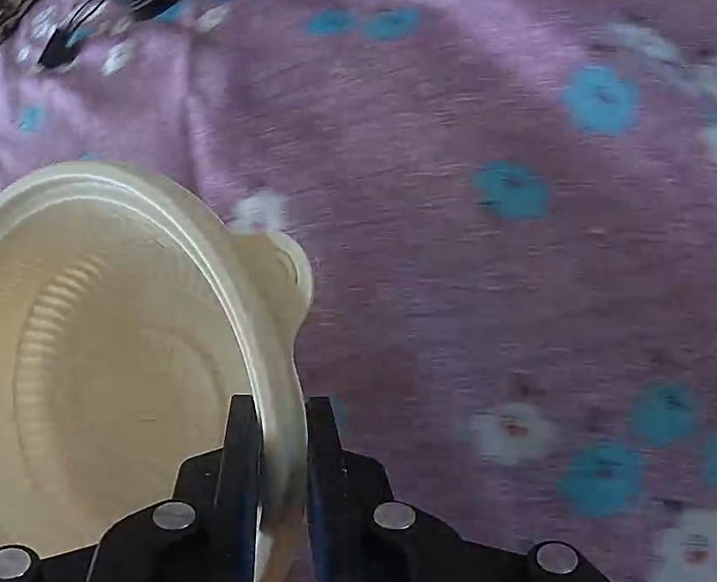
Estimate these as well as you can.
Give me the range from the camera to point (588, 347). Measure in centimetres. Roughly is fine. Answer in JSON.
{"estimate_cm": 14}
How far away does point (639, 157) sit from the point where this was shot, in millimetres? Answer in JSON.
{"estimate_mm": 142}
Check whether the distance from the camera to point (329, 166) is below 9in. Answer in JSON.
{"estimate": true}
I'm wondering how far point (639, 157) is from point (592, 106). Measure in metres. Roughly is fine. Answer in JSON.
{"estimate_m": 0.02}
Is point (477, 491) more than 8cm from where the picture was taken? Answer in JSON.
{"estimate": true}
